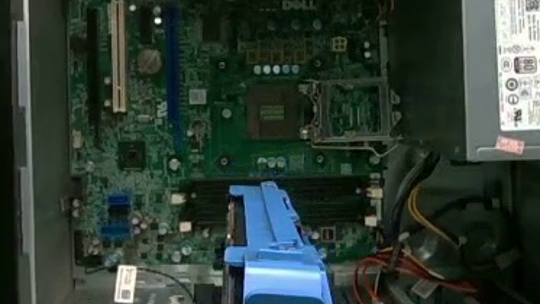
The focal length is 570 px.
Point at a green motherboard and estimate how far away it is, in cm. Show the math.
Pixel: (223, 71)
Endpoints: (71, 111), (391, 104)
Apparent size = √((391 − 71)² + (111 − 104)²) = 320 px
True size ≈ 24.5 cm
Depth = focal length × true size / apparent size = 570 × 24.5 / 320 = 43.6 cm
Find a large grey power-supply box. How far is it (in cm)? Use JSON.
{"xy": [503, 32], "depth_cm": 30.9}
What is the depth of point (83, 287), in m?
0.452
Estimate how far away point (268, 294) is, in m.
0.119
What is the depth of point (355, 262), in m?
0.453
